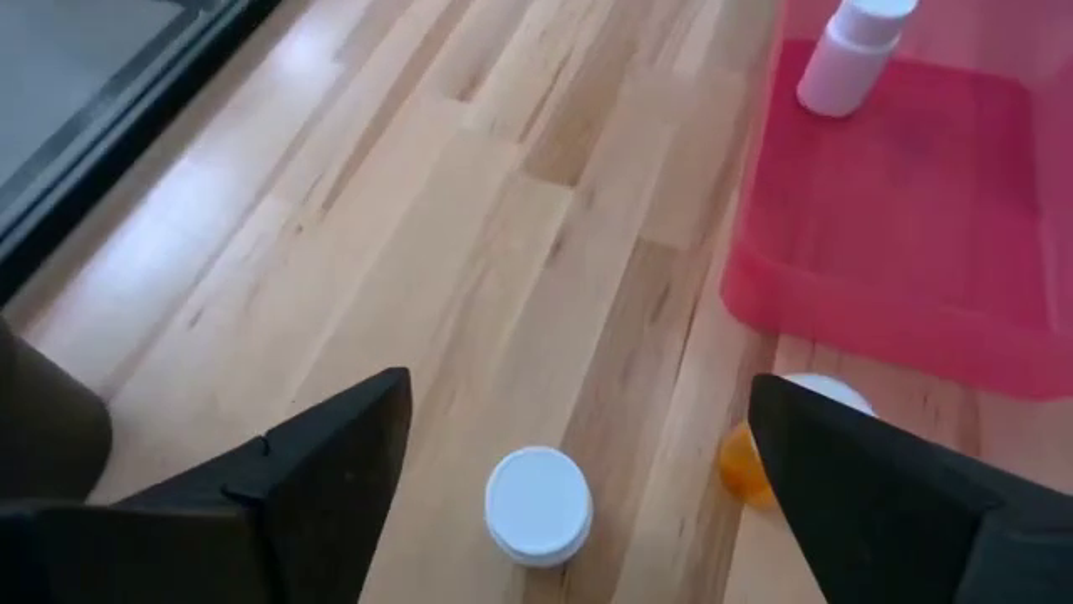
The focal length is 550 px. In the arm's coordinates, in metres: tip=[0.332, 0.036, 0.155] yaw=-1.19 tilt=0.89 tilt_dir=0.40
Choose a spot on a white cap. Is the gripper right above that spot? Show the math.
White cap: at (539, 500)
Going straight down, the gripper lands at: (577, 494)
Offset right in the picture: about -0.013 m
Offset up in the picture: about -0.002 m
Picture right, in the arm's axes = (cos(yaw), sin(yaw)) = (cos(-1.19), sin(-1.19)) = (0.372, -0.928)
Picture up, in the arm's axes = (-sin(yaw), cos(yaw)) = (0.928, 0.372)
Move = offset right * picture right + offset up * picture up = -0.013 * (0.372, -0.928) + (-0.002) * (0.928, 0.372) = (-0.007, 0.011) m
New position = tip + move = (0.332, 0.036) + (-0.007, 0.011) = (0.325, 0.047) m
Distance to move = sqrt((-0.007)^2 + 0.011^2) = 0.013 m
Lined up (within 0.02 m)? 0.013 < 0.02, so yes
